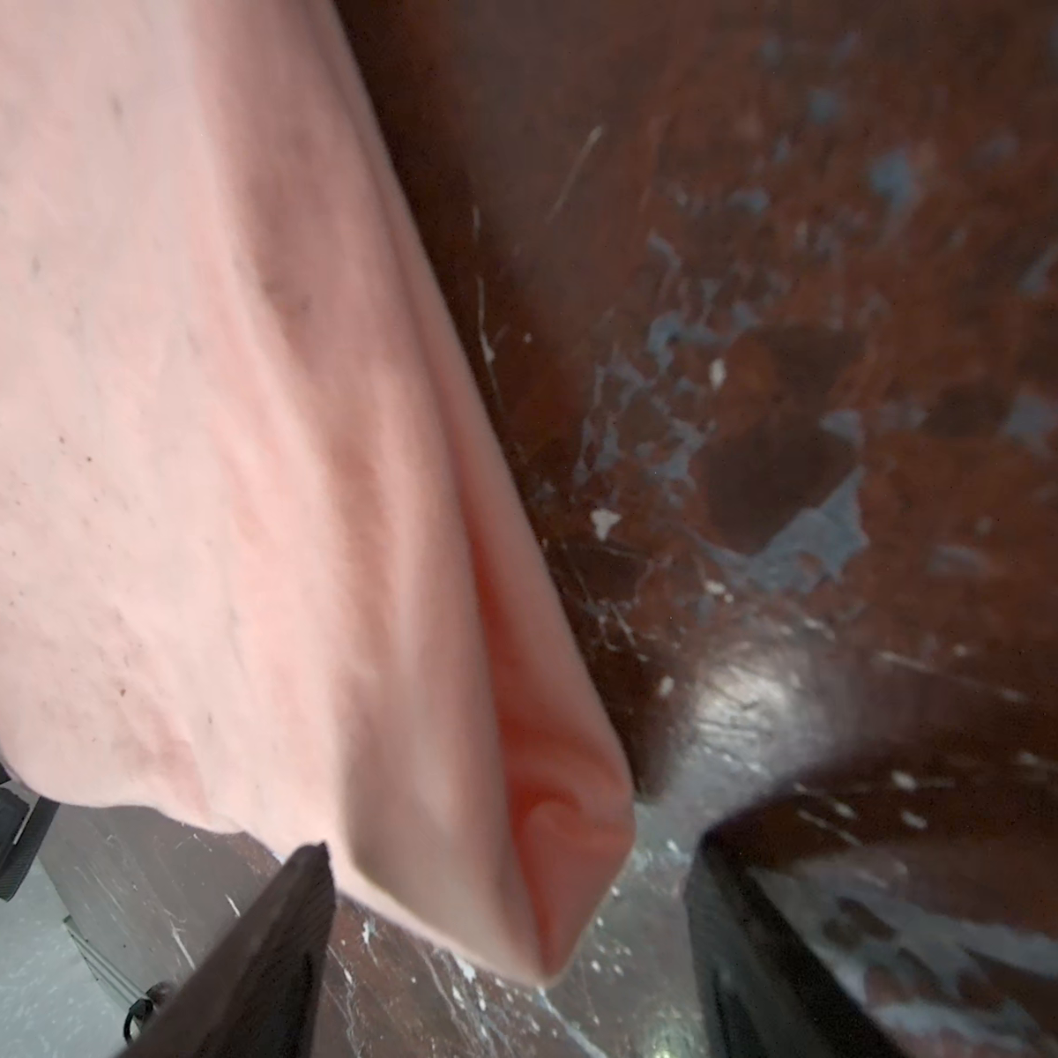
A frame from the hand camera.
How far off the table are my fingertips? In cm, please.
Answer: 1.9cm.
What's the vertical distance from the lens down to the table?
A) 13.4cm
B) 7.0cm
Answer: B
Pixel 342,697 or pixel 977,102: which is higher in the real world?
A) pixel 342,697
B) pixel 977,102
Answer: A
